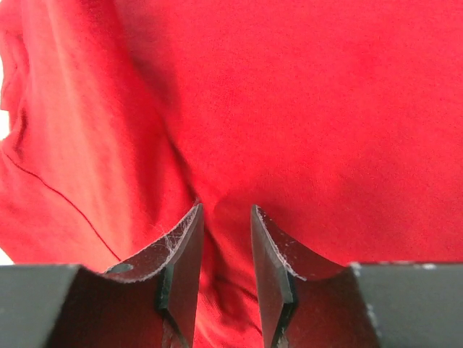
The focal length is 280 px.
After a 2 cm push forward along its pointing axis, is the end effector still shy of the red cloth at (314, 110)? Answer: yes
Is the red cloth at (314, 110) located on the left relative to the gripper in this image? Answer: no
